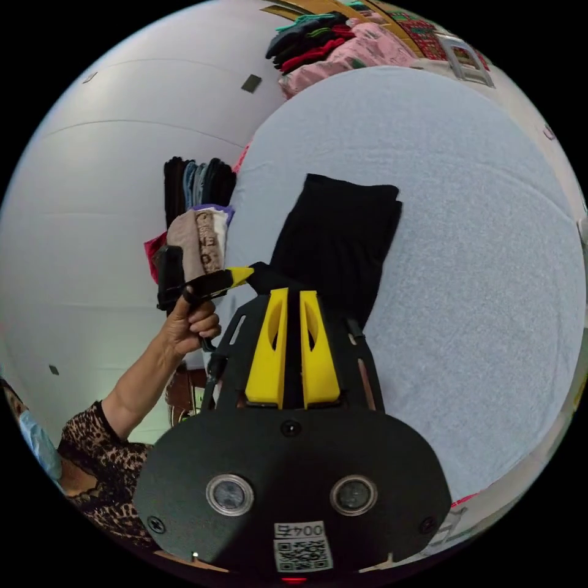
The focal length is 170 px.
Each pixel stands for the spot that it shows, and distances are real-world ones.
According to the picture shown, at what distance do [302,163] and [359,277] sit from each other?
325mm

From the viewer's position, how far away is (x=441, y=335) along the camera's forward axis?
0.516ft

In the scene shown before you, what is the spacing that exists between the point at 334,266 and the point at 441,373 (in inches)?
8.58

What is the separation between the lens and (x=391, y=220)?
0.203 meters

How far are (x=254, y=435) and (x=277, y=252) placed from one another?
0.371 metres

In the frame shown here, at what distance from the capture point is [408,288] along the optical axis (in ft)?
0.629

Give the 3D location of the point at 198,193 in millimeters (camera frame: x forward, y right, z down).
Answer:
(628, -447, -492)

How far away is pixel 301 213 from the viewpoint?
0.319 meters

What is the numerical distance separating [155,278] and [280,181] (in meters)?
0.965

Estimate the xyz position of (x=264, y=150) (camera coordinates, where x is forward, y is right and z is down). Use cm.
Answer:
(50.5, -12.1, -57.6)

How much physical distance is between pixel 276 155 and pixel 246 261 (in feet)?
1.184

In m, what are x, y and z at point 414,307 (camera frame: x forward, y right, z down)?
(0.185, 0.147, 0.008)

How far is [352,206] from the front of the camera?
0.243 meters

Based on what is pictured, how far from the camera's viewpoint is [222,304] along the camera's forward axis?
0.690 metres

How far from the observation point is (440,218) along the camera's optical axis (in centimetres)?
15.4

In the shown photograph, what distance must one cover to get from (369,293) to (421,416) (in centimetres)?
18.8

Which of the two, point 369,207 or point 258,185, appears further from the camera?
point 258,185

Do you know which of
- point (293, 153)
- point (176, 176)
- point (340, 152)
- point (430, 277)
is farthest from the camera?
point (176, 176)

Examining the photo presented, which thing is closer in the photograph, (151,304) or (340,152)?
(340,152)

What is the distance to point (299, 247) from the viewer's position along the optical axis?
1.080ft

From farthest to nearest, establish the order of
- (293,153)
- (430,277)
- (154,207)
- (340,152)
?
(154,207)
(293,153)
(340,152)
(430,277)

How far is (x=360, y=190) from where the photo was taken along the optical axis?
231 millimetres

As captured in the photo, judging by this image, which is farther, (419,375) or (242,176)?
(242,176)
